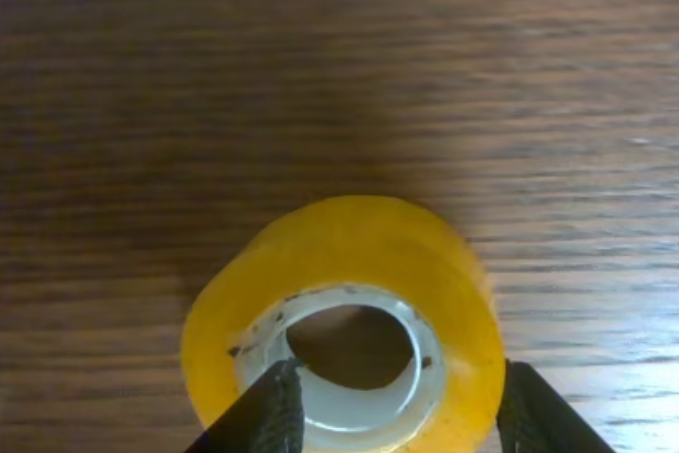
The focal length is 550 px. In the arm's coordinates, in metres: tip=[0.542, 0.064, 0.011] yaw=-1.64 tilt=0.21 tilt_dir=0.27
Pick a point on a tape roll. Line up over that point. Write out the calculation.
Tape roll: at (361, 250)
Spot straight below the gripper: (402, 382)
Error right in the picture ≈ -0.007 m
Error up in the picture ≈ 0.025 m
Picture right, in the arm's axes = (cos(yaw), sin(yaw)) = (cos(-1.64), sin(-1.64)) = (-0.069, -0.998)
Picture up, in the arm's axes = (-sin(yaw), cos(yaw)) = (0.998, -0.069)
Move = error right × picture right + error up × picture up = -0.007 × (-0.069, -0.998) + 0.025 × (0.998, -0.069) = (0.025, 0.005) m
New position = tip + move = (0.542, 0.064) + (0.025, 0.005) = (0.567, 0.069) m
Length of the move = √(0.025² + 0.005²) = 0.025 m
Lined up before moving (within 0.02 m)? 0.025 ≥ 0.02, so no
